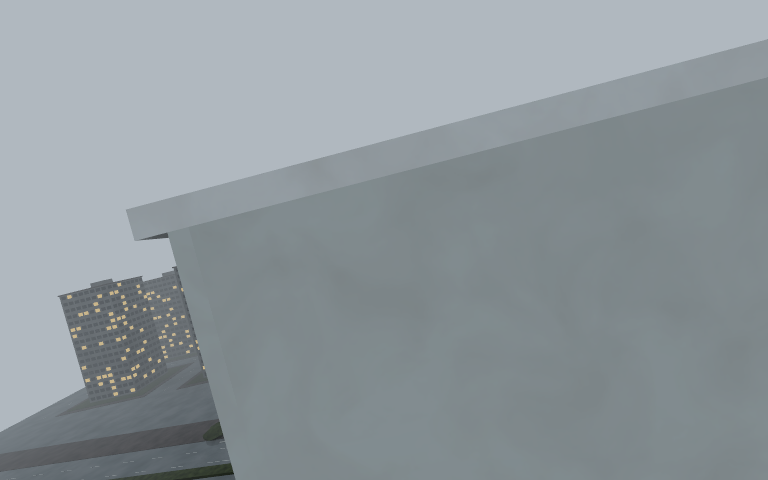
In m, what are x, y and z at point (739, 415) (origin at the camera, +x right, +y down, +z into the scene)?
(1.034, 0.511, 1.093)

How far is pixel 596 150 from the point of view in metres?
1.071

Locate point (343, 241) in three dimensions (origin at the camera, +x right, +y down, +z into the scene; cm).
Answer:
(-12.2, 0.5, 113.0)

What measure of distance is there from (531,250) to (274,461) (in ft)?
3.376

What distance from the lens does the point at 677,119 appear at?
1.053 m

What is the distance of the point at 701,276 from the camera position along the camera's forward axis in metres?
1.075

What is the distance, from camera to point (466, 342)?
44.35 inches

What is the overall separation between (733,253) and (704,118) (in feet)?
1.280

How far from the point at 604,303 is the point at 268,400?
3.465ft

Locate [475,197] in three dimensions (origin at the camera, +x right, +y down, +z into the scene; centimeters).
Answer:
(26.8, -12.4, 109.9)

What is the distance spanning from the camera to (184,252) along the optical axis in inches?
45.71

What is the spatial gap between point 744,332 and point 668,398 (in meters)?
0.283

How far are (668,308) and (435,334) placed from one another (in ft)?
2.213

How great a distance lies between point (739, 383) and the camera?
108.7 centimetres

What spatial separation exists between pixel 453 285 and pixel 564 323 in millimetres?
343

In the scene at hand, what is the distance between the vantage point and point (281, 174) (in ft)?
3.702

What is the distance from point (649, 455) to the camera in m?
1.115

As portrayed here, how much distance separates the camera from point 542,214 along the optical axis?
1090 millimetres
